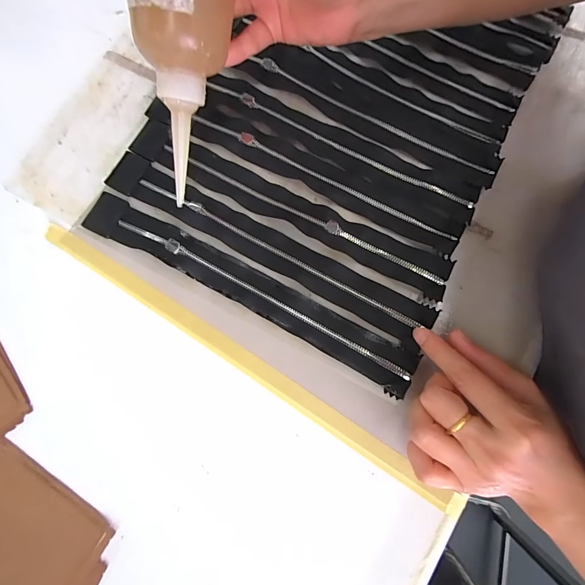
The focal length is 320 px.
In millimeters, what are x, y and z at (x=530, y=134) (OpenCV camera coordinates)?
(211, -140, 288)

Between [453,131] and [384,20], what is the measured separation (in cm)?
10.9

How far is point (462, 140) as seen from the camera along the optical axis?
0.930ft

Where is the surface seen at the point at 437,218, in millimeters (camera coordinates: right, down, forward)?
(120, -62, 269)

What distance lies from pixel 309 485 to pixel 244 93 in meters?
0.45

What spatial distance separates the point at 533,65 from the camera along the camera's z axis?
30.1 centimetres

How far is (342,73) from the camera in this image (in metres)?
0.30

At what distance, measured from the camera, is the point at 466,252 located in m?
0.26

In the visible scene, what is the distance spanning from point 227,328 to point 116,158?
18.1 centimetres

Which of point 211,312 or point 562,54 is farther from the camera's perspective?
point 562,54

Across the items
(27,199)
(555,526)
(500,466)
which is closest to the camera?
(500,466)

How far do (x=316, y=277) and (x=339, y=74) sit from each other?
0.649 ft

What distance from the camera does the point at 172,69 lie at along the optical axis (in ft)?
0.65

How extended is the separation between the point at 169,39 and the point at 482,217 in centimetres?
25.5

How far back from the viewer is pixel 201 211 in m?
0.27

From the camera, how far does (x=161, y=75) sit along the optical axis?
20.0cm

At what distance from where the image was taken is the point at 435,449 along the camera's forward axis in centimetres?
19.7

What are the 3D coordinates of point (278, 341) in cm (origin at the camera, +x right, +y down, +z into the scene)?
(-1.1, 3.8, 25.2)

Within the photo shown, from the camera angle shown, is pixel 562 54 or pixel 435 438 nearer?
pixel 435 438

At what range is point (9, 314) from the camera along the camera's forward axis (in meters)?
0.26

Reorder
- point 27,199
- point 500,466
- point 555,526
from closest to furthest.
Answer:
1. point 500,466
2. point 555,526
3. point 27,199

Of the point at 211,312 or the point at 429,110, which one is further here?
the point at 429,110

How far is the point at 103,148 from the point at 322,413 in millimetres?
294
